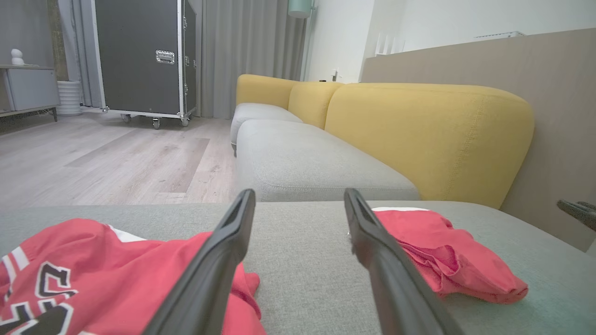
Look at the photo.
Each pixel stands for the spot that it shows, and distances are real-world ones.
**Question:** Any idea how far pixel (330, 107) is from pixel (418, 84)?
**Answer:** 0.7 meters.

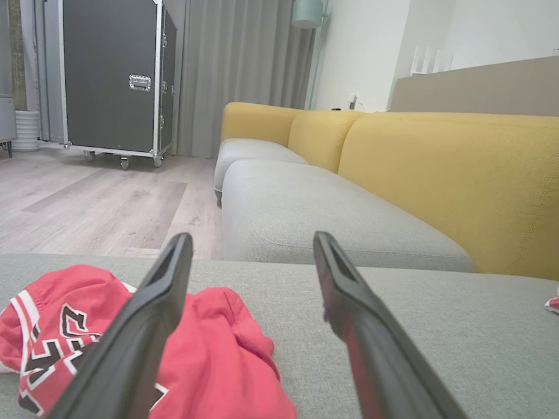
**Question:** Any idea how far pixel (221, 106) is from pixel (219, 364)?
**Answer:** 3.5 meters.

